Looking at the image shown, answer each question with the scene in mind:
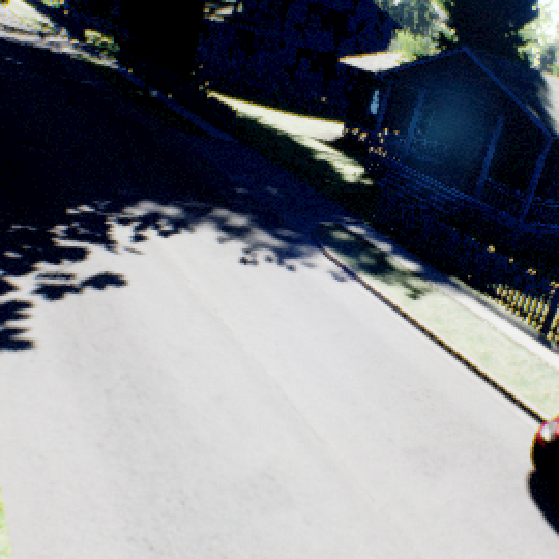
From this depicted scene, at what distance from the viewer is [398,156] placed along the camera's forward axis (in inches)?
1259

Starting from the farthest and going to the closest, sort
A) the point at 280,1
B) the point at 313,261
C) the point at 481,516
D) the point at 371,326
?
the point at 280,1 > the point at 313,261 > the point at 371,326 > the point at 481,516

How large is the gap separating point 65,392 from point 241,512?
9.95 ft

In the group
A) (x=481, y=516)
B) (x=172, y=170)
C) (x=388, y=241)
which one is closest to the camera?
(x=481, y=516)

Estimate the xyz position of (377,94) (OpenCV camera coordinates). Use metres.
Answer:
(6.41, -12.07, 41.66)

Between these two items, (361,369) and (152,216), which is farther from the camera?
(152,216)

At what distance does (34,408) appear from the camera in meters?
9.02

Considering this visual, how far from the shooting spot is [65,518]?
7.43m

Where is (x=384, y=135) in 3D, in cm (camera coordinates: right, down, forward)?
(508, -697, 3109)

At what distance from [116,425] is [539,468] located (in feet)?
19.4

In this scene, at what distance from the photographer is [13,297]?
38.2ft

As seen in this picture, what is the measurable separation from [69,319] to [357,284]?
22.9 ft

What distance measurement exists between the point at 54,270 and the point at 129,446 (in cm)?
531

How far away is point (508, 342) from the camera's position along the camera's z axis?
14.4 metres

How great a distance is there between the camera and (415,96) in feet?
117

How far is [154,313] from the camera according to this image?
39.9 ft

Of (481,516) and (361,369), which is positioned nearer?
(481,516)

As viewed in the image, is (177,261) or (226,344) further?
(177,261)

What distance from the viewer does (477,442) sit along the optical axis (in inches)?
409

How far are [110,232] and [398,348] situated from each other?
6890mm

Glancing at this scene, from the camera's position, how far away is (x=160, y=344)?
36.7 feet

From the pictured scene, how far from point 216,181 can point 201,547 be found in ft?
52.3

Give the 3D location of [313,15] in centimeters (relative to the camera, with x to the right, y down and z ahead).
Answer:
(277, -2117, 5150)
